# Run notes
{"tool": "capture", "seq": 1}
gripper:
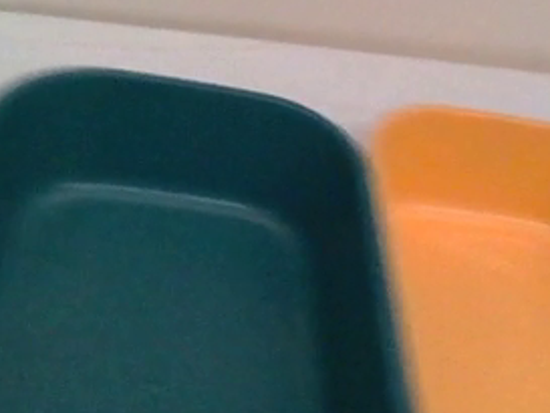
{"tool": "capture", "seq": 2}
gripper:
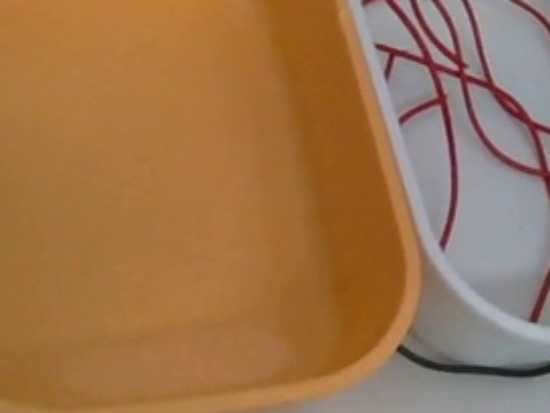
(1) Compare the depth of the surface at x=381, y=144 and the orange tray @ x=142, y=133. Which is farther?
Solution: the orange tray @ x=142, y=133
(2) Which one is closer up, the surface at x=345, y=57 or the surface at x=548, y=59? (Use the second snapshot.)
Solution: the surface at x=345, y=57
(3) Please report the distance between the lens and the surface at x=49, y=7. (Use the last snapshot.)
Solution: about 36.6 cm
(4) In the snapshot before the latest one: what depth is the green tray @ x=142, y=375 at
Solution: about 32.3 cm
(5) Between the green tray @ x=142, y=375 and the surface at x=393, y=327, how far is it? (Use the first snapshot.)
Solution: about 10.6 cm
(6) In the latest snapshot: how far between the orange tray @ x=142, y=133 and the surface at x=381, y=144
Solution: about 11.1 cm
